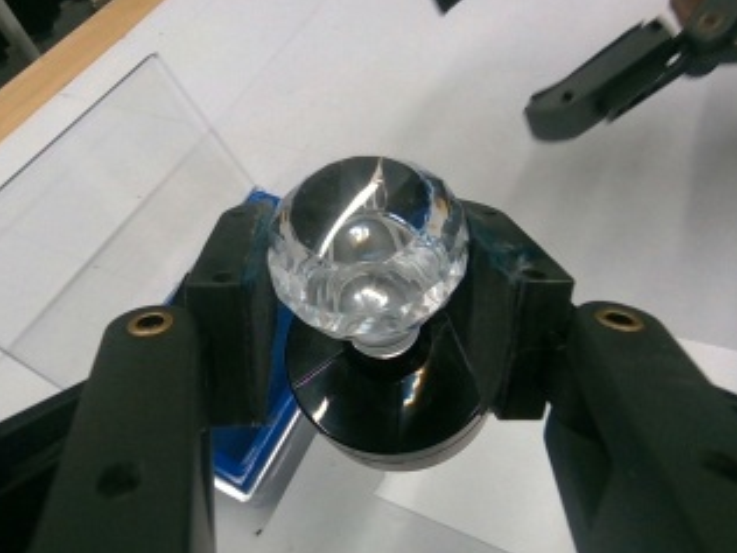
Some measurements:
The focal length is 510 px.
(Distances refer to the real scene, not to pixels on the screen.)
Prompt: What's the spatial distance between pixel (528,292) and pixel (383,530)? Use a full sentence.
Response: The distance from pixel (528,292) to pixel (383,530) is 14.3cm.

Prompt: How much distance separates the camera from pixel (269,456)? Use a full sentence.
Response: In camera coordinates, pixel (269,456) has a depth of 19.4cm.

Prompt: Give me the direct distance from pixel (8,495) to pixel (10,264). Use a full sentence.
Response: The real-world distance between pixel (8,495) and pixel (10,264) is approximately 16.6cm.

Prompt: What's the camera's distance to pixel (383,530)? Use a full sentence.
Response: Pixel (383,530) appears at a camera distance of 18.8cm.

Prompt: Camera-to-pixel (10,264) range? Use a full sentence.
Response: The estimated depth of pixel (10,264) from the camera is 19.0cm.

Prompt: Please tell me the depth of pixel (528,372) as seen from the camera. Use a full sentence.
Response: Seen from the camera, pixel (528,372) lies at a depth of 8.6cm.

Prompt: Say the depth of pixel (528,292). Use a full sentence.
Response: The distance from the camera to pixel (528,292) is 8.0cm.

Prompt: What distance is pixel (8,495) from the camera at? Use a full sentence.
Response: The depth at pixel (8,495) is 5.9cm.

